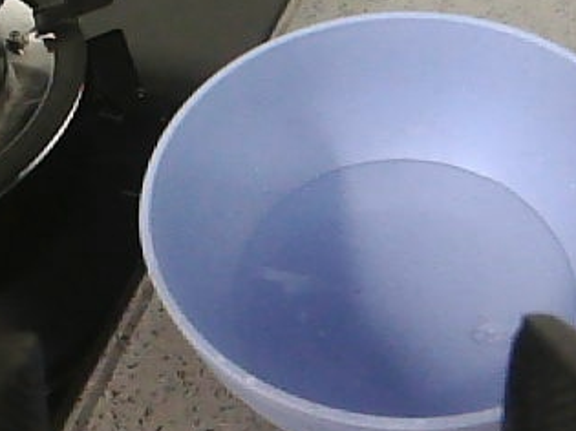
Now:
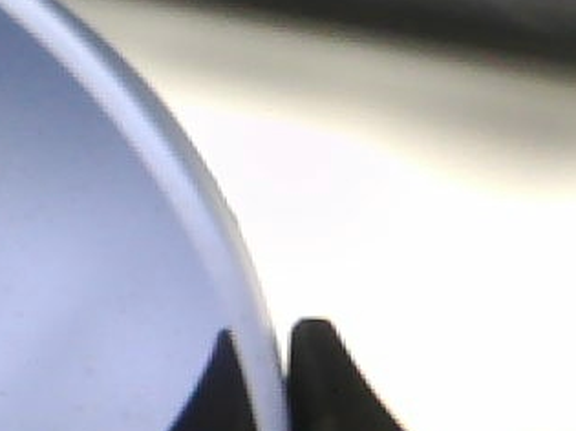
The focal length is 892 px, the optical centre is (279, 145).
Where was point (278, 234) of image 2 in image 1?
out of view
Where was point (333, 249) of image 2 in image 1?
out of view
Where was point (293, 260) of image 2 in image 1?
out of view
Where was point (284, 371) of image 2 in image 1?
on the gripper
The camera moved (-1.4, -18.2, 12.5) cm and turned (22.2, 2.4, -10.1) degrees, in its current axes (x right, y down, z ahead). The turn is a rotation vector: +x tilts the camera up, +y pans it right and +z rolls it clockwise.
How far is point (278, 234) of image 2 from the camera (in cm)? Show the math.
Same point in image 1: out of view, so can't triangulate
Estimated depth ≈ 39.0 cm
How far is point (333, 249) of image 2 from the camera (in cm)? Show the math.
Same point in image 1: out of view, so can't triangulate
Estimated depth ≈ 38.2 cm
